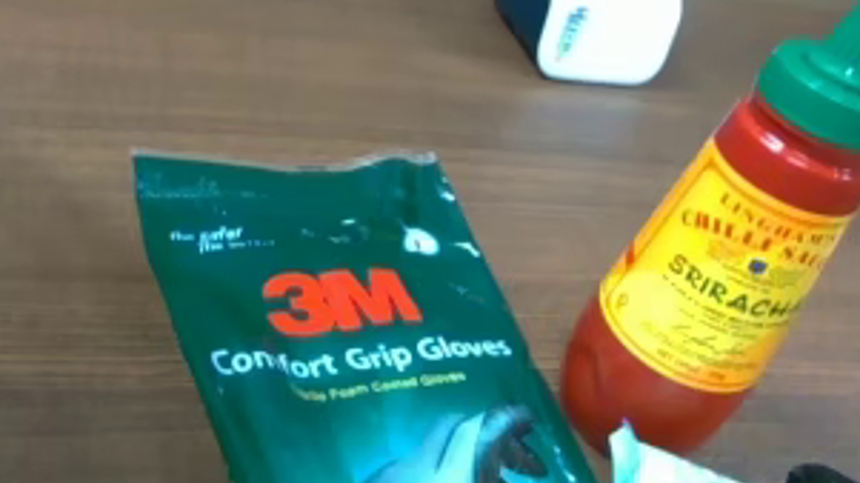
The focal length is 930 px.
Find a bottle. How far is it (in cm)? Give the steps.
Position in the image: (704, 292)
Endpoints: (689, 166), (827, 258)
Apparent span = sqrt((827 - 689)^2 + (258 - 166)^2) = 166 px
Real span: about 4.8 cm
Depth = focal length * real span / apparent span = 930 * 4.8 / 166 = 26.9 cm
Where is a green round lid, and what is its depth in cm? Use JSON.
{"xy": [830, 87], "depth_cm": 25.5}
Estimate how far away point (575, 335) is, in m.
0.343
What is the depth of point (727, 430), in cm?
35.8
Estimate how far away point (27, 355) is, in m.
0.314
